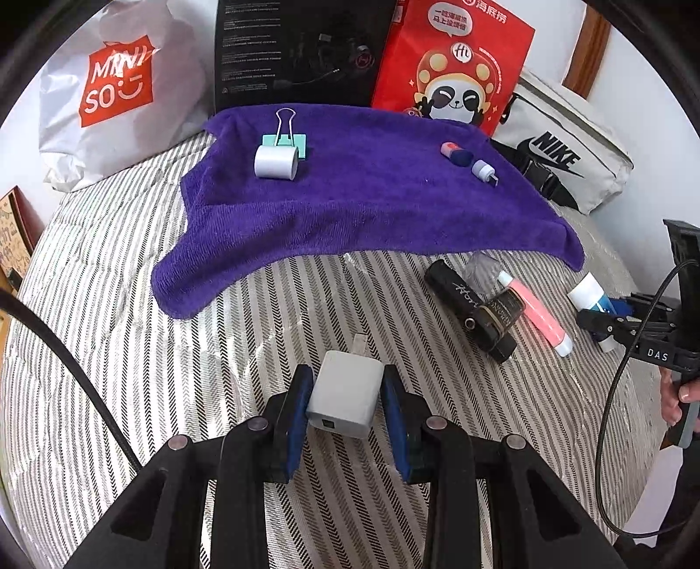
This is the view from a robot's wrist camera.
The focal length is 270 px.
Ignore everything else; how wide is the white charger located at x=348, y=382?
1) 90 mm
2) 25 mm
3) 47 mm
2
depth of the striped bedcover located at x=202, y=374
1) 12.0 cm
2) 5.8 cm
1
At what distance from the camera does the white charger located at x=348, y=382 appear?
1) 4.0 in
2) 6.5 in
1
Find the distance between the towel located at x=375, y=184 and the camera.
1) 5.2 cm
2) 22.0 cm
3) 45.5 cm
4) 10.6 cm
2
